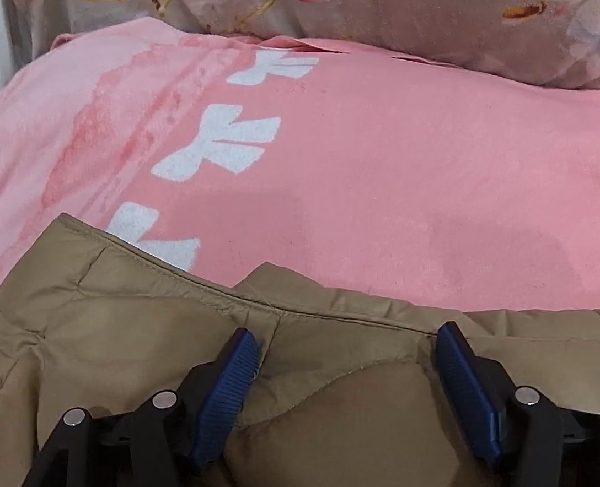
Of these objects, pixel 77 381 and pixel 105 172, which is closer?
pixel 77 381

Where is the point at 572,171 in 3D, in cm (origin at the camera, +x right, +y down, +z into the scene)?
(23.3, -6.3, 21.9)

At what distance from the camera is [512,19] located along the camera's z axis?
276 mm

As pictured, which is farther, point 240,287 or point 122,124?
point 122,124

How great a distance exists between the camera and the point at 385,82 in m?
0.322

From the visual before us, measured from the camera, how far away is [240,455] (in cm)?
8.2

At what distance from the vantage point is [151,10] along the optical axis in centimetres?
38.7

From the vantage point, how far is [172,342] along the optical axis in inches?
4.44

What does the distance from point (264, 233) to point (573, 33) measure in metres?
0.436

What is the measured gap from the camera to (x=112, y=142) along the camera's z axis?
28.5cm

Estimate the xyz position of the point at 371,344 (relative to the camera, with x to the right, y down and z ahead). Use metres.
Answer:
(0.024, 0.035, 0.113)

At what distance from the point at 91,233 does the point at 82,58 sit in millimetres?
333

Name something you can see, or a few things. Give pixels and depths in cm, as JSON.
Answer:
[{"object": "pink blanket", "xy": [400, 171], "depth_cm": 24.3}, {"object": "tan quilted jacket", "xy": [124, 342], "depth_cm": 10.9}]

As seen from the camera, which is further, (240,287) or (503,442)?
(240,287)

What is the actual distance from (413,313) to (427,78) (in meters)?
0.308

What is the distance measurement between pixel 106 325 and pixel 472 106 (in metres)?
0.340

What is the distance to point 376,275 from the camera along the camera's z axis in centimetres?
19.0

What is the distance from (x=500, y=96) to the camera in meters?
0.295
